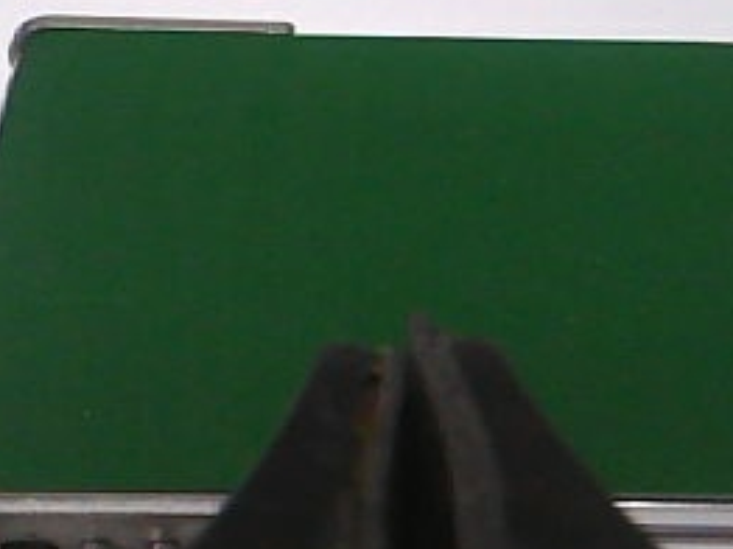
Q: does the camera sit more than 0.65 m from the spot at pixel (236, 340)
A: No.
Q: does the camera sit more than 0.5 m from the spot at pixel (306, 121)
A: No.
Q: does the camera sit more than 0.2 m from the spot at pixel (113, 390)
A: Yes.
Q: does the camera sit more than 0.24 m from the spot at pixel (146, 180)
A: Yes.
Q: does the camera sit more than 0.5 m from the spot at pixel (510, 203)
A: No.
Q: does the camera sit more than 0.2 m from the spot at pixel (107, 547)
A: Yes.
